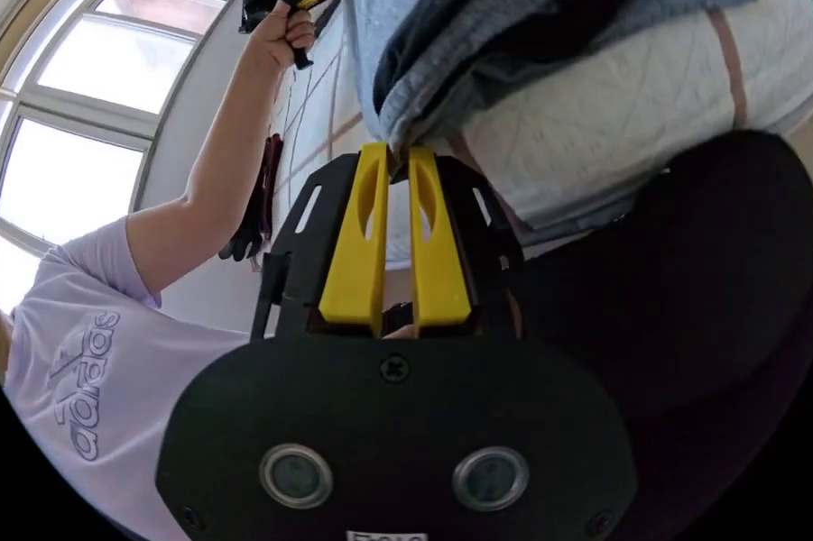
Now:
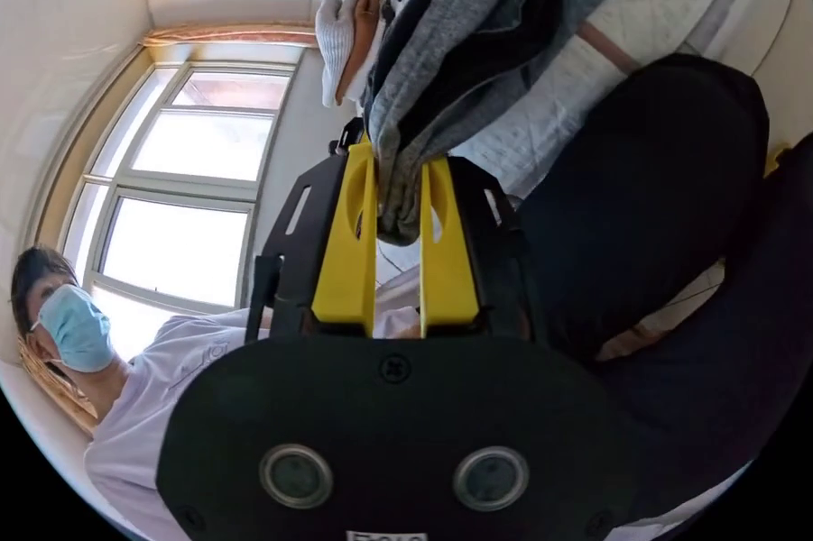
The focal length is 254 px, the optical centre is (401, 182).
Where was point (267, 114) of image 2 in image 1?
[189, 38]
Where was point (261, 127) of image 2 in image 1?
[180, 52]
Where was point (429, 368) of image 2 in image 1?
on the gripper
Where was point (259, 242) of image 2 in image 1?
[152, 189]
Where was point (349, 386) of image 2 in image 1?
on the gripper
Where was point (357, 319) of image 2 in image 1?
on the gripper
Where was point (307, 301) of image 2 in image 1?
on the gripper
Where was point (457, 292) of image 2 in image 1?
moved
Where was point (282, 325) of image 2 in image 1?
on the gripper
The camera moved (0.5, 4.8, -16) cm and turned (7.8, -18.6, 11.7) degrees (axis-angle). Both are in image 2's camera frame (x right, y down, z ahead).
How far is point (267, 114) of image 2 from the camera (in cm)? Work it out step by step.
In image 1: (189, 38)
Lens distortion: too large to triangulate
Estimated depth ≈ 187.1 cm
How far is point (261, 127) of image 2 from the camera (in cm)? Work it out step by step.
In image 1: (180, 52)
Lens distortion: too large to triangulate
Estimated depth ≈ 184.0 cm
